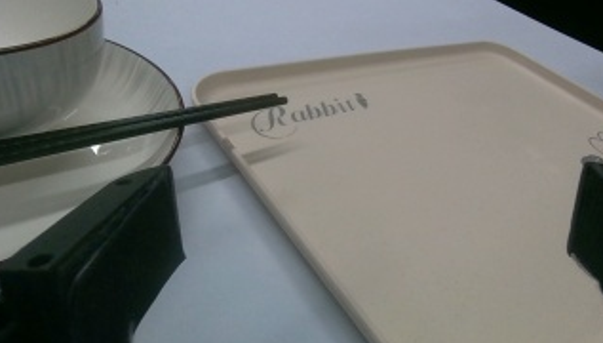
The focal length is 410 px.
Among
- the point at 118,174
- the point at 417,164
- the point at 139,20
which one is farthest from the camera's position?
the point at 139,20

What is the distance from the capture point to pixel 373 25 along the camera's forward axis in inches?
17.56

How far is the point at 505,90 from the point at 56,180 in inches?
14.51

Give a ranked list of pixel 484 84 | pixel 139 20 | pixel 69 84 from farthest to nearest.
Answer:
pixel 484 84
pixel 139 20
pixel 69 84

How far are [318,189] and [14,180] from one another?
142 millimetres

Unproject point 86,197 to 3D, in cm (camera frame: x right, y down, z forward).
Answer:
(-9.5, 1.1, 19.2)

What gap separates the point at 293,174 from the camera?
0.235 metres

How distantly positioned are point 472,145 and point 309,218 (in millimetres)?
152

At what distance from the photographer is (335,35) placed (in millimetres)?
405

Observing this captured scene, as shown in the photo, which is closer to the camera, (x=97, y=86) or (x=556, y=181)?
(x=97, y=86)

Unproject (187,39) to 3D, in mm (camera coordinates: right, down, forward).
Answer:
(-91, -107, 335)

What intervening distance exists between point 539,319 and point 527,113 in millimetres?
222

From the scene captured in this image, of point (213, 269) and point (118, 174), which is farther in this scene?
point (118, 174)

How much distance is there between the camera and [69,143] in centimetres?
17.3

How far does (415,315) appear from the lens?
18.1 centimetres

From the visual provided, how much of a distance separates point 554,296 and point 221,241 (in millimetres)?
169

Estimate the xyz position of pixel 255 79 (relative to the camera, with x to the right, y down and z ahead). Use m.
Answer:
(-0.033, -0.067, 0.300)

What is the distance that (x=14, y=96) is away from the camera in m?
0.157

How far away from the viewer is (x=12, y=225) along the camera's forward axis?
17.6 centimetres

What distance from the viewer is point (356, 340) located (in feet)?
0.558

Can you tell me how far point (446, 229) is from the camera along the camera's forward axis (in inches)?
8.85

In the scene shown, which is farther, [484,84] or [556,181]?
[484,84]

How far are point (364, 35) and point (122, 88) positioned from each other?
262 millimetres
